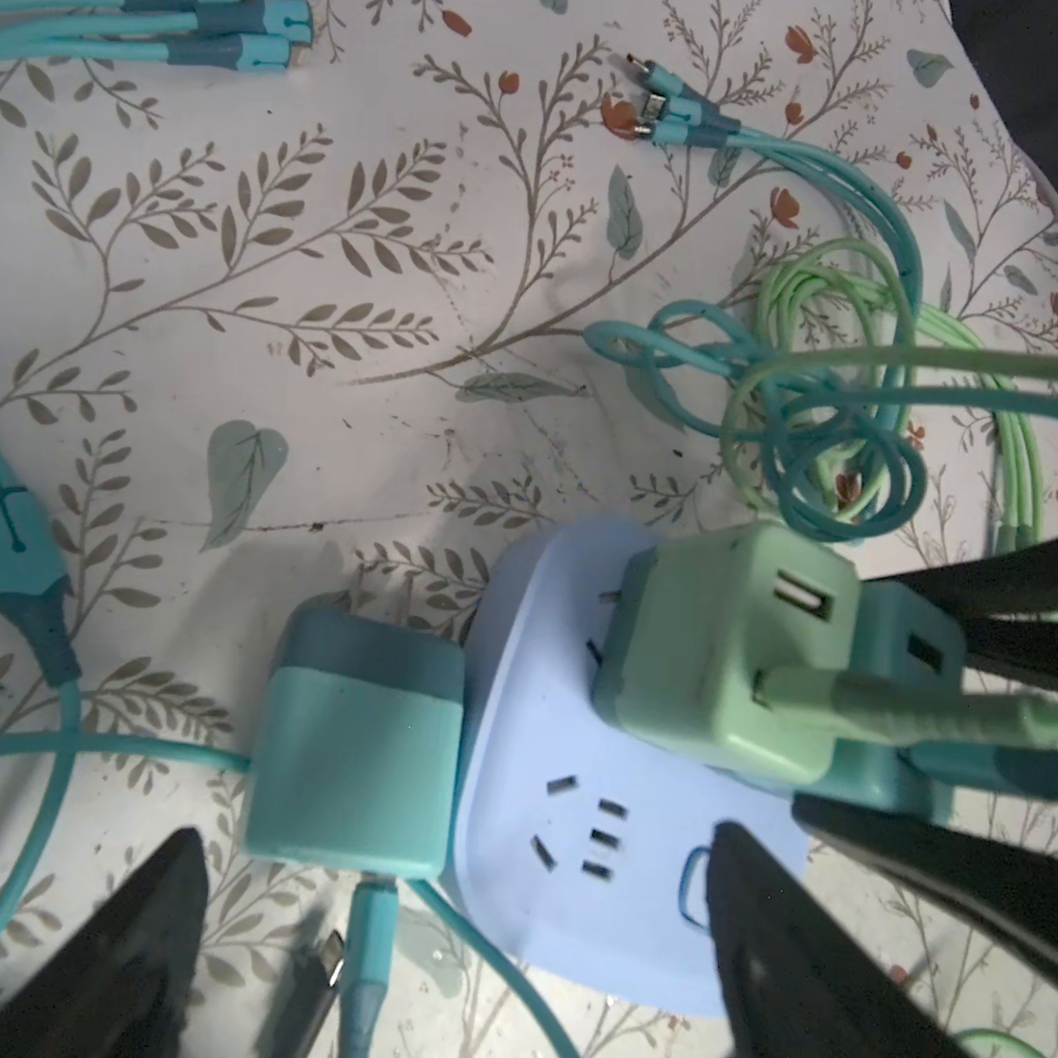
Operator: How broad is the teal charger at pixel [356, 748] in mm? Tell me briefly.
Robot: The width across the teal charger at pixel [356, 748] works out to 41 mm.
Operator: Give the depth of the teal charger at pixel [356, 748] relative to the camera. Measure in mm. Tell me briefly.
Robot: The distance from the camera to the teal charger at pixel [356, 748] is 129 mm.
